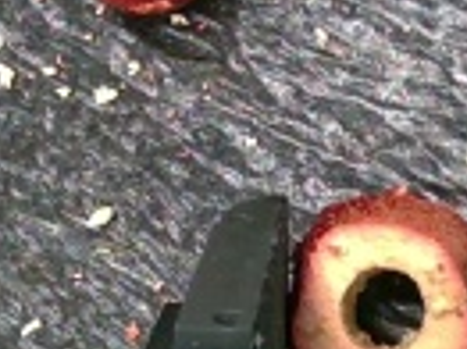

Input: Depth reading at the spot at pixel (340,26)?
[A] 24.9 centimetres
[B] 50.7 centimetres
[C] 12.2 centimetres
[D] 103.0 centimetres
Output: C
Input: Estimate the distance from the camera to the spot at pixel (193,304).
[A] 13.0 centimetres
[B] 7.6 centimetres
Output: B
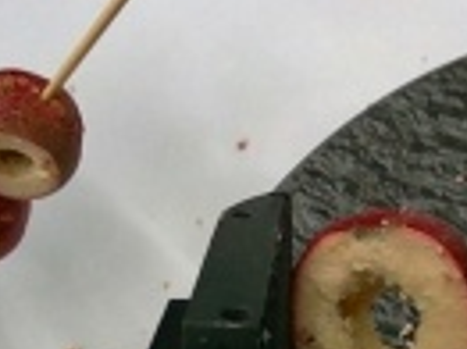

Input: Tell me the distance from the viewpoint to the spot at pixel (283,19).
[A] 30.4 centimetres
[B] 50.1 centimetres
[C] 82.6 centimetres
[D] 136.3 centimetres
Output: A
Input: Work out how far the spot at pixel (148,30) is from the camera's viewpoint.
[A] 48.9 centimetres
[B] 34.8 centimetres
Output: B
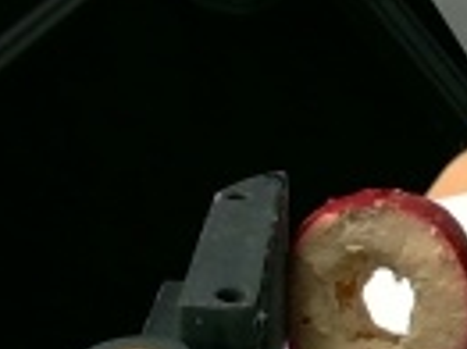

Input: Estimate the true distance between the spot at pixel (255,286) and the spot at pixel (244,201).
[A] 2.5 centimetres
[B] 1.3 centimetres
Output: A
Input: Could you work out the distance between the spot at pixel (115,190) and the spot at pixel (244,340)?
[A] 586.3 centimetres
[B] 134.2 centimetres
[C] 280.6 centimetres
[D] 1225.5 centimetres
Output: B
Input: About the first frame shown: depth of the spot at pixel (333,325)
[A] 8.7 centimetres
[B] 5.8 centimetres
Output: A
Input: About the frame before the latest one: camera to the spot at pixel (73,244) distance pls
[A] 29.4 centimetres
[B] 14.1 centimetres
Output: A
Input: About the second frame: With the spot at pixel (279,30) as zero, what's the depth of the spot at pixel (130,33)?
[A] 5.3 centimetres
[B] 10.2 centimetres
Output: A
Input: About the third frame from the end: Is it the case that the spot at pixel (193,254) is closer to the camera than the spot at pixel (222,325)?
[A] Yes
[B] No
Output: B
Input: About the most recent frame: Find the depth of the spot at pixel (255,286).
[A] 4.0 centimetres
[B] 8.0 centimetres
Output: B
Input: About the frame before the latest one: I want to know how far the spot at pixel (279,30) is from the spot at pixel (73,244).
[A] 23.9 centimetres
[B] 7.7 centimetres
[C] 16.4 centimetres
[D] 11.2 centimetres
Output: D
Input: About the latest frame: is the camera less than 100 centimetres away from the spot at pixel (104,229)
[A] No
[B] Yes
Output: A
